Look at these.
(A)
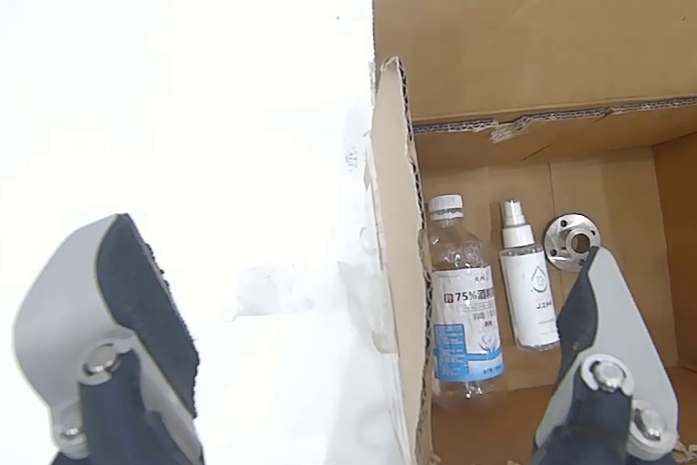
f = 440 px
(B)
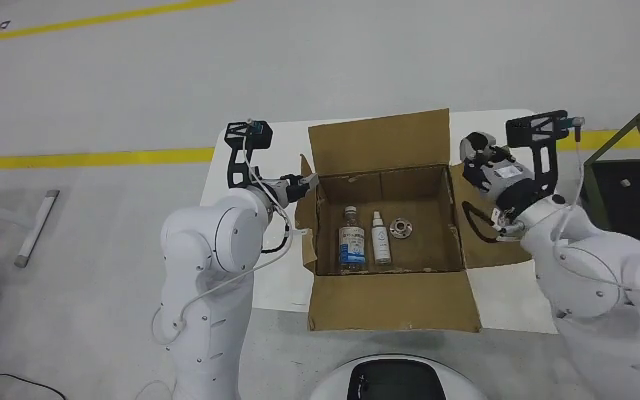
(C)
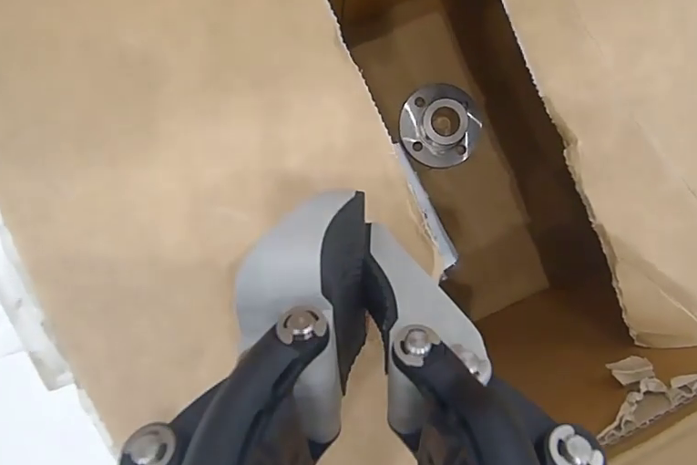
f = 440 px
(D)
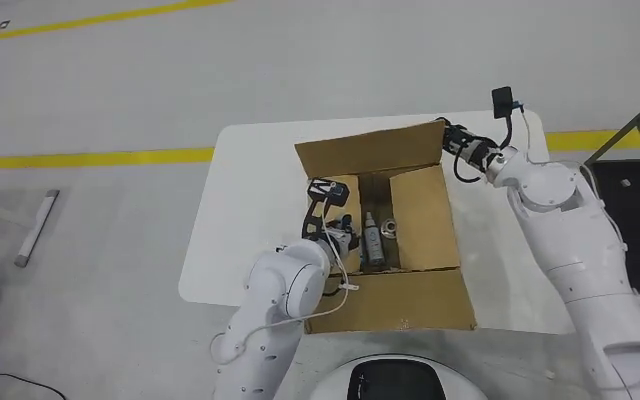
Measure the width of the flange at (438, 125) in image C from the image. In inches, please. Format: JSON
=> {"result_in": 2.3}
